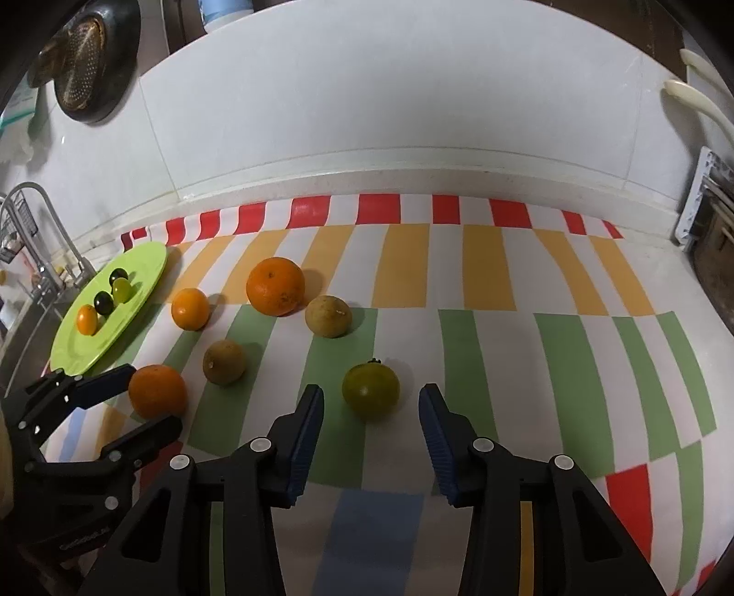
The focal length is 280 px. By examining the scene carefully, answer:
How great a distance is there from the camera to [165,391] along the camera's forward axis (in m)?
0.127

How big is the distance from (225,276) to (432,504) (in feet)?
0.799

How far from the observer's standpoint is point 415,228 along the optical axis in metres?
0.250

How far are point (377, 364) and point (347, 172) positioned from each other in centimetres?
21.4

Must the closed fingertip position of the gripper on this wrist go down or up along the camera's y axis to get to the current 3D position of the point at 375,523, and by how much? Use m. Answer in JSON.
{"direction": "down", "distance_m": 0.057}

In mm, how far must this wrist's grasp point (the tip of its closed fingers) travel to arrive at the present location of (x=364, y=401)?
6

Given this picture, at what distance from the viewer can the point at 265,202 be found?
29.0 centimetres

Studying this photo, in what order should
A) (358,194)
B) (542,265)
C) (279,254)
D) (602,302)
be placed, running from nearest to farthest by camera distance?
(602,302) < (542,265) < (279,254) < (358,194)

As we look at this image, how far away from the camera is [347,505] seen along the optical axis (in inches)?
4.31

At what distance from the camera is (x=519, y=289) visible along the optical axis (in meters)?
0.188

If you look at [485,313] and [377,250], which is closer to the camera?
[485,313]

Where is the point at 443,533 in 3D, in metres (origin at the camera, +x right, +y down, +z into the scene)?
(0.032, 0.097, 0.095)

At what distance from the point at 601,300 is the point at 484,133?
192mm

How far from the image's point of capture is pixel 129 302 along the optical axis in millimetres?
229

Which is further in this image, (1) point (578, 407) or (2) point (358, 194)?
(2) point (358, 194)

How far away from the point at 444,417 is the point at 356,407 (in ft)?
0.176

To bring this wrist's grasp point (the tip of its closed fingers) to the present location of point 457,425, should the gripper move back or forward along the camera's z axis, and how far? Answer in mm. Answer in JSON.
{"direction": "back", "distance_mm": 42}

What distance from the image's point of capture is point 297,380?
15.8 cm

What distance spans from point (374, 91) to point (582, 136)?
227 mm

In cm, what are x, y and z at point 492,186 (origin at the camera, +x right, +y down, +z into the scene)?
(12.4, -13.3, 25.0)

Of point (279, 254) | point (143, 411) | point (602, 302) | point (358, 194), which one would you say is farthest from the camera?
point (358, 194)

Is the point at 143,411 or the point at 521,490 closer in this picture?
the point at 521,490

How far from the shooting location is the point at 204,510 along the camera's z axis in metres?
0.057

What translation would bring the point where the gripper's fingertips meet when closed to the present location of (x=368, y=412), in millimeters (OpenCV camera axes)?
(-3, 10, 2)

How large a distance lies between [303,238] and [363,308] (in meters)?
0.115

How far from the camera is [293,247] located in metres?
0.251

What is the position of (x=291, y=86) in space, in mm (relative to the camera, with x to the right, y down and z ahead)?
(-80, -227, 203)
